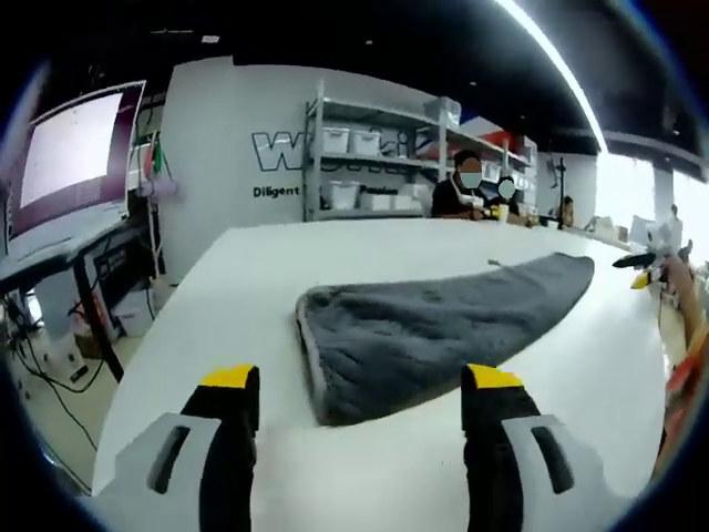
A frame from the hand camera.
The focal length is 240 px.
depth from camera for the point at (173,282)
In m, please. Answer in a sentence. The point at (173,282) appears at a camera distance of 2.08 metres.
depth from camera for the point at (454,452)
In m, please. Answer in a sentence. The point at (454,452) appears at a camera distance of 0.09 metres.
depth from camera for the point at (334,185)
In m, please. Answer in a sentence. The point at (334,185) appears at a camera distance of 2.23 metres.
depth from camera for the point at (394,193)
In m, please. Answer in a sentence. The point at (394,193) appears at a camera distance of 3.06 metres.
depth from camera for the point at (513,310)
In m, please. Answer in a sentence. The point at (513,310) appears at a camera distance of 0.20 metres.
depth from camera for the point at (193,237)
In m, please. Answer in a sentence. The point at (193,237) appears at a camera distance of 2.10 metres.
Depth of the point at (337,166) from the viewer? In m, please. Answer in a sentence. The point at (337,166) lies at roughly 2.65 metres from the camera.
